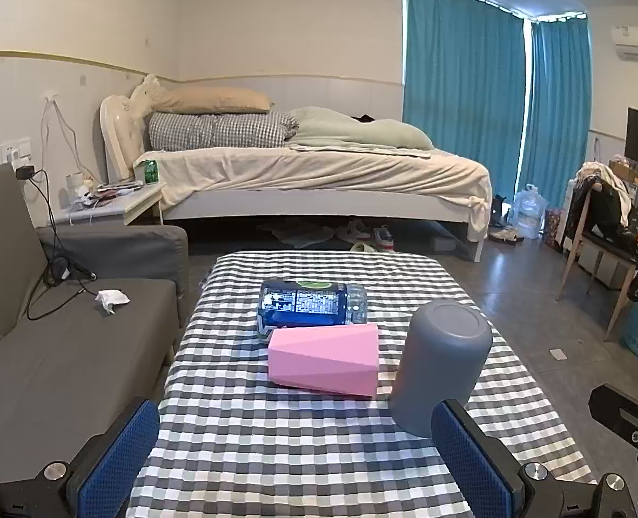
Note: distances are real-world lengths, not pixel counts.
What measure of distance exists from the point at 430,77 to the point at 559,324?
8.726ft

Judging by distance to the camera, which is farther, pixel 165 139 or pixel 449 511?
pixel 165 139

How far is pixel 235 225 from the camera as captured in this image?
212.8 cm

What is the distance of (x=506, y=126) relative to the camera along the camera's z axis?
3.135 metres

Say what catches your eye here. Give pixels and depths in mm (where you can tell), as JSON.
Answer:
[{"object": "pink faceted cup", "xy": [323, 361], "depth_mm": 266}, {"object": "bed", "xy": [307, 175], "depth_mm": 1655}, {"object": "blue-labelled water bottle", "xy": [310, 307]}]

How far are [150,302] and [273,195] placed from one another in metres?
0.987

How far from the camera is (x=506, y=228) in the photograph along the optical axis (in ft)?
8.292

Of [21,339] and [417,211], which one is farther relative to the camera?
[417,211]

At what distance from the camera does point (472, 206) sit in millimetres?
1754

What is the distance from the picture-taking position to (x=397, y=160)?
5.505ft

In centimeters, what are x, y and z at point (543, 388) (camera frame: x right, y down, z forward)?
(83.3, 43.1, 94.4)

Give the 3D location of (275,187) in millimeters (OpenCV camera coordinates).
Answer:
(-213, -364, 1645)

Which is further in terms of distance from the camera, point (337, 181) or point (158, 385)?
point (337, 181)

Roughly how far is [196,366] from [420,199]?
5.374 ft

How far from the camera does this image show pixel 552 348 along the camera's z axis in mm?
1158

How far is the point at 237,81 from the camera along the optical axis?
272.3 cm

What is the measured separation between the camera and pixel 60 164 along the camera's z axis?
1065mm

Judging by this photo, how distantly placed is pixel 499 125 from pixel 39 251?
402.6 centimetres
